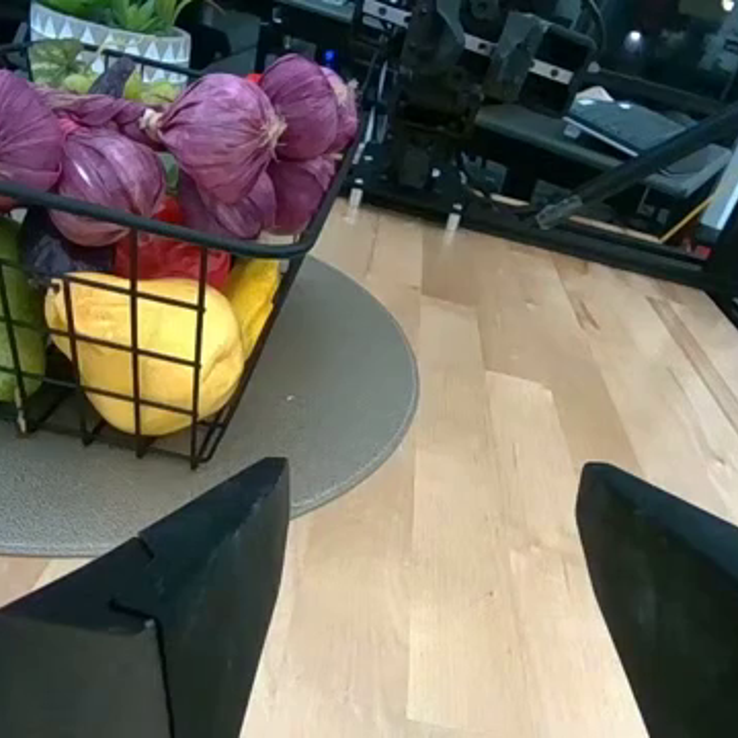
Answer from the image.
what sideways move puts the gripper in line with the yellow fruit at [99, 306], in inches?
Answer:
left 5.1 inches
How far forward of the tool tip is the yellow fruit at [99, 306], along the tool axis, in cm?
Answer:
approx. 17.7 centimetres
